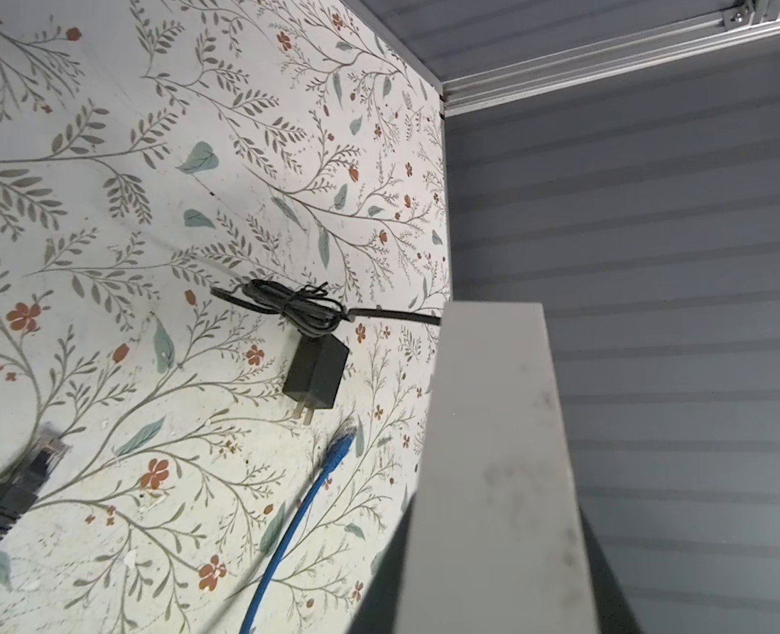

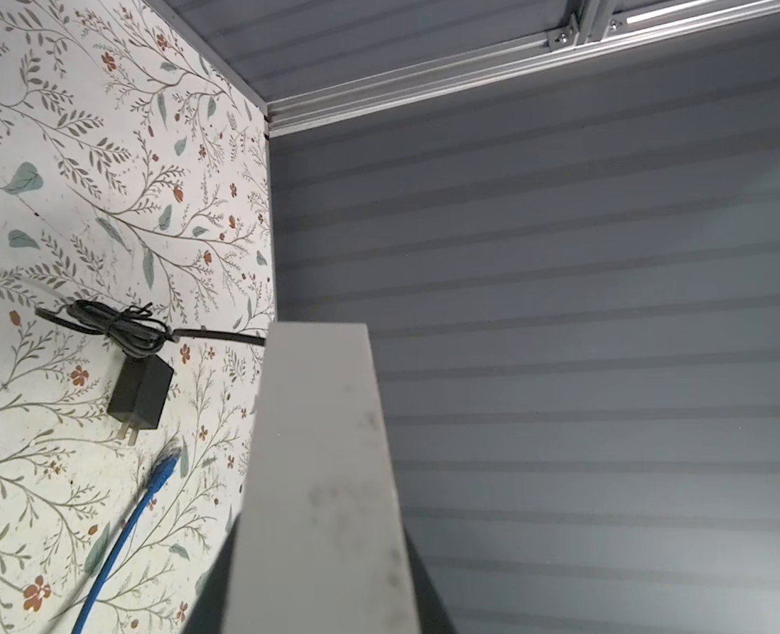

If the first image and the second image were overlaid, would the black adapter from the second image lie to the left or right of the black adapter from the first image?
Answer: left
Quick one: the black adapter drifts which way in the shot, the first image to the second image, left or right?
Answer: left
